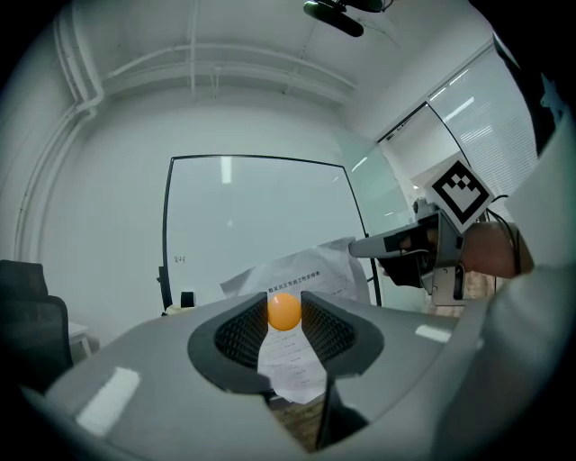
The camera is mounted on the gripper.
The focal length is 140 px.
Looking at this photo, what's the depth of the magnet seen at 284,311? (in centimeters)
Approximately 10.0 centimeters.
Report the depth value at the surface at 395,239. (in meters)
Approximately 0.138 meters.
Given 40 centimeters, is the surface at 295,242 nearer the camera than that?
No.
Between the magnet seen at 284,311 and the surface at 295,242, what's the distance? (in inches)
Approximately 23.7 inches.
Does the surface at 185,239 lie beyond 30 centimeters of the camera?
Yes.
